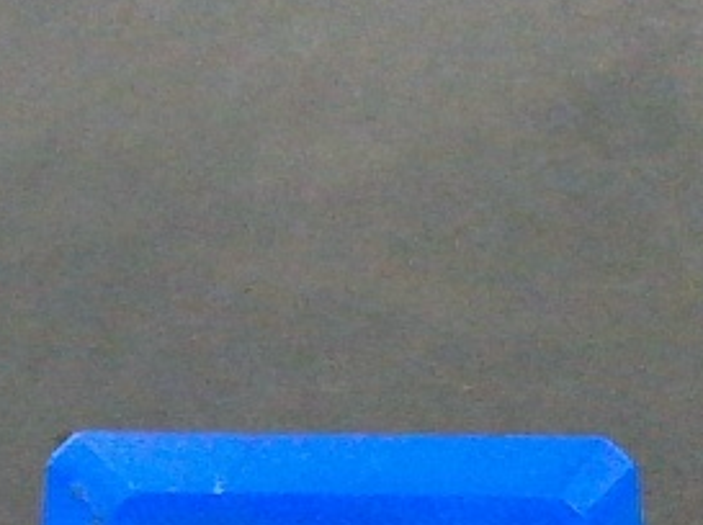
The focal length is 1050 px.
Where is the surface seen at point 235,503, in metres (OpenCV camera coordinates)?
(-0.008, 0.017, 0.070)

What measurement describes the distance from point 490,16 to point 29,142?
310mm

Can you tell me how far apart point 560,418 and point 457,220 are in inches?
5.81

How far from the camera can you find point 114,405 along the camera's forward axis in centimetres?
45.2

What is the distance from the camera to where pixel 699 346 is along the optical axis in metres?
0.441

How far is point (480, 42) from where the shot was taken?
2.259ft

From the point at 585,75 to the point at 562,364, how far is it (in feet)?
0.817

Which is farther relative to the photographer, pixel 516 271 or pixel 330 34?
pixel 330 34

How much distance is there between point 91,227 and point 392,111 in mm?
189

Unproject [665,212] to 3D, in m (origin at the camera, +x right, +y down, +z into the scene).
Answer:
(0.147, -0.022, 0.517)

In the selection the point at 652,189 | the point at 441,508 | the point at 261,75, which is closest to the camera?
the point at 441,508

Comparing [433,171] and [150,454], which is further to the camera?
[433,171]

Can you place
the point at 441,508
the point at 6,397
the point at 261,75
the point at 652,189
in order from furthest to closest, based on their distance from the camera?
the point at 261,75, the point at 652,189, the point at 6,397, the point at 441,508

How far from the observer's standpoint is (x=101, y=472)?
0.071m

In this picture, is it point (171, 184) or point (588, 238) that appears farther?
point (171, 184)

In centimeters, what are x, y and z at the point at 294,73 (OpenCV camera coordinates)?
(-3.9, -12.0, 69.0)

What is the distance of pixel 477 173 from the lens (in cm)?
56.6

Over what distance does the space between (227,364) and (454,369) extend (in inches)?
3.99

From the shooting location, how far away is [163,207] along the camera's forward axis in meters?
0.582

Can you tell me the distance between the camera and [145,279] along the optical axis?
0.528 m

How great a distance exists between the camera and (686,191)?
1.736 feet

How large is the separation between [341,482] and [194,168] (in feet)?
1.812

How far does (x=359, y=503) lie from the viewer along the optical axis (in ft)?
0.234
